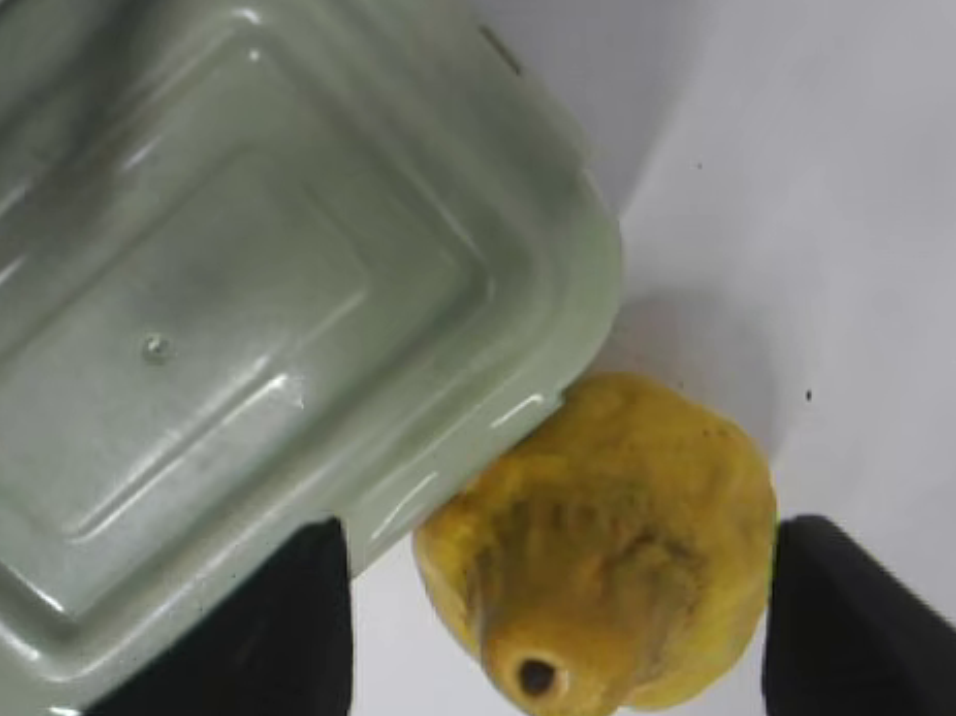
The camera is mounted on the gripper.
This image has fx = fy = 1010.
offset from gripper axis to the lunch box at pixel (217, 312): 5.8 centimeters left, 1.0 centimeters up.
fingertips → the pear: 6.5 centimeters.
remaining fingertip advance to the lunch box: 6.7 centimeters.
